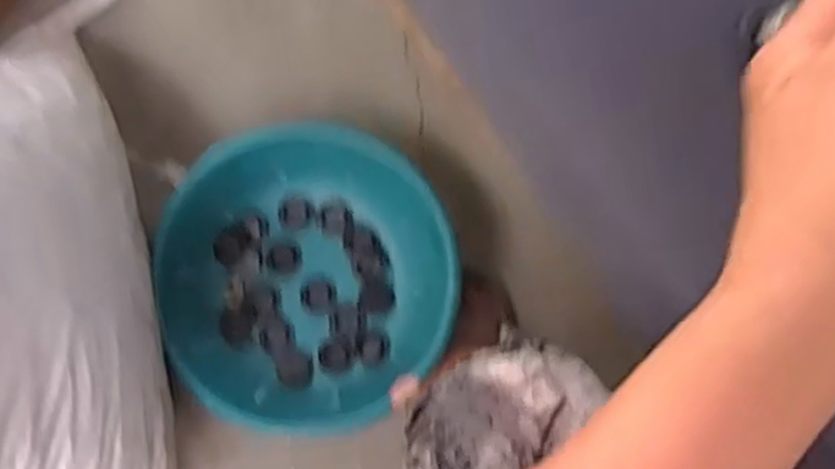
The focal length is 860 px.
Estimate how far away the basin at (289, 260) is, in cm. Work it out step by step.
Endpoints: (307, 122), (307, 436)
True size ≈ 28.1 cm
Size in the image = 436 - 122 = 314 px
Distance = focal length × true size / size in the image = 860 × 28.1 / 314 = 77.0 cm
